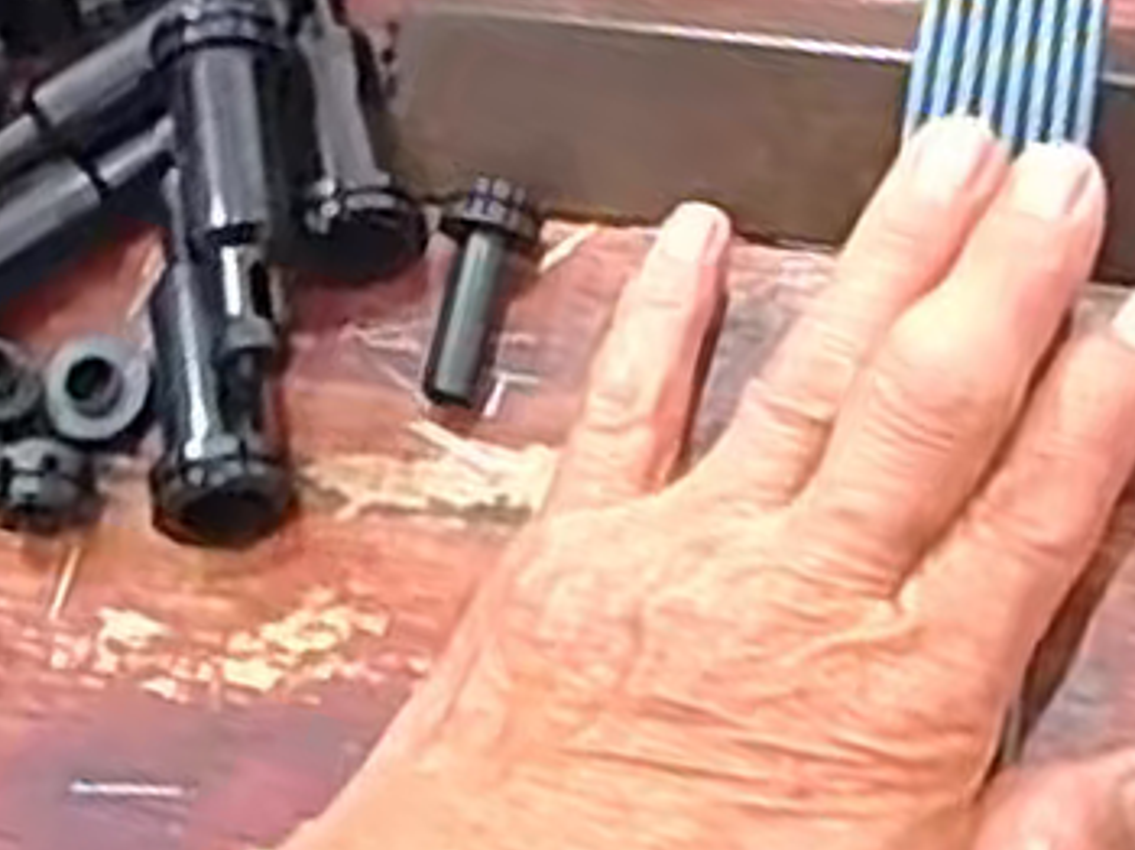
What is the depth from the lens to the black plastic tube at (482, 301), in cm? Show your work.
Edge pixels: (494, 180), (459, 422)
Physical size parallel to the image plane: about 4.3 cm
Apparent size = sqrt((494 - 459)^2 + (422 - 180)^2) = 245 px
Focal length: about 2230 px
Depth = focal length * physical size / apparent size = 2230 * 4.3 / 245 = 39.1 cm
